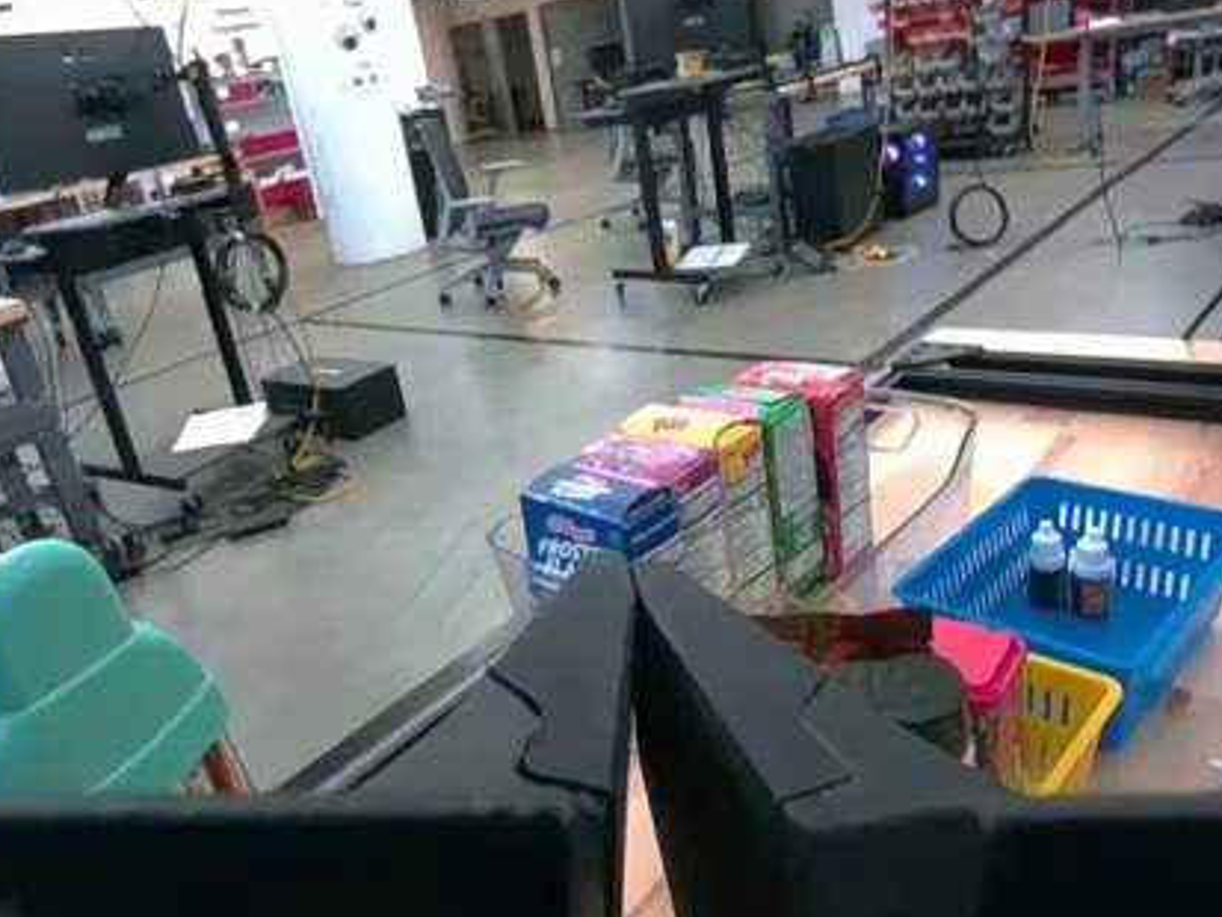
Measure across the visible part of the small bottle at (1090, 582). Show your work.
Physical size: about 4.5 cm
Edge pixels: (1090, 528), (1090, 616)
Size in the image = 616 - 528 = 88 px
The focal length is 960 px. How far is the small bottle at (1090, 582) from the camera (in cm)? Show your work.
Depth = focal length * physical size / size in the image = 960 * 4.5 / 88 = 49.1 cm
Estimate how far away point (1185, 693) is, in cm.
42.2
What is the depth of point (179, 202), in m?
2.316
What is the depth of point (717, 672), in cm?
7.7
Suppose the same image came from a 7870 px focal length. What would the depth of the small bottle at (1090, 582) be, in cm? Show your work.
Depth = focal length * physical size / size in the image = 7870 * 4.5 / 88 = 402.4 cm
